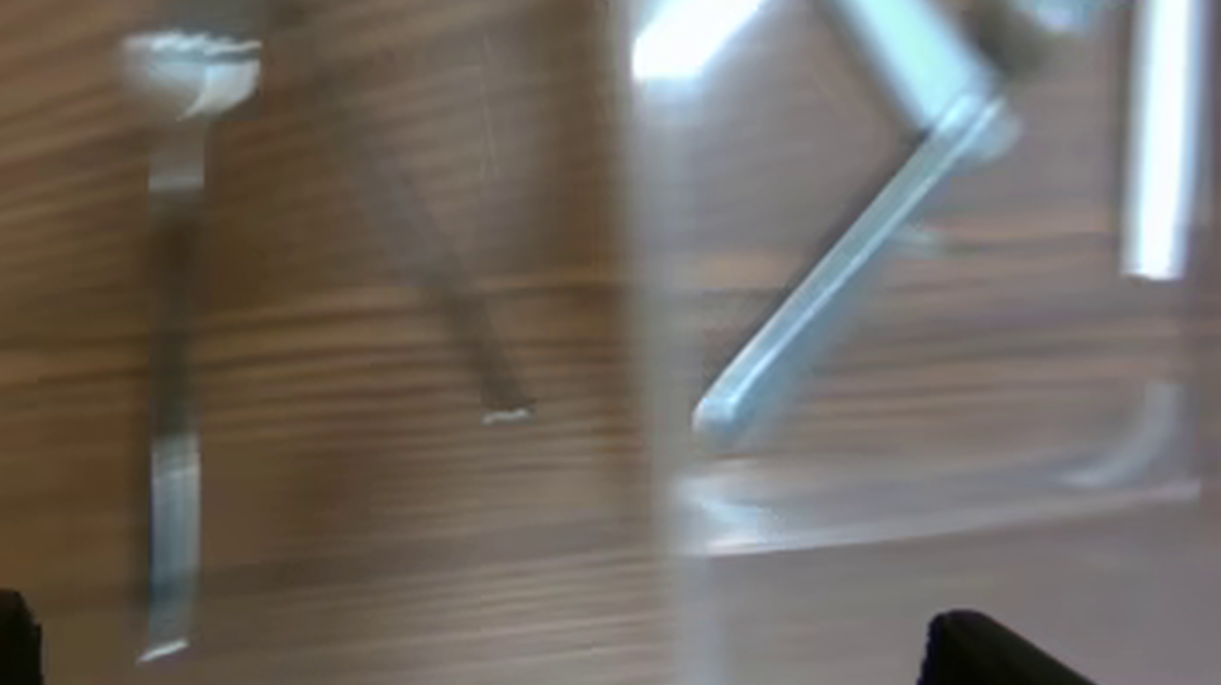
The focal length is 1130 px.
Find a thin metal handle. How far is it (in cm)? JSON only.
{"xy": [752, 389], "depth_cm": 31.6}
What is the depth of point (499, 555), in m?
0.318
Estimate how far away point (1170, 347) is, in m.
0.321
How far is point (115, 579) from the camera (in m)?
0.312
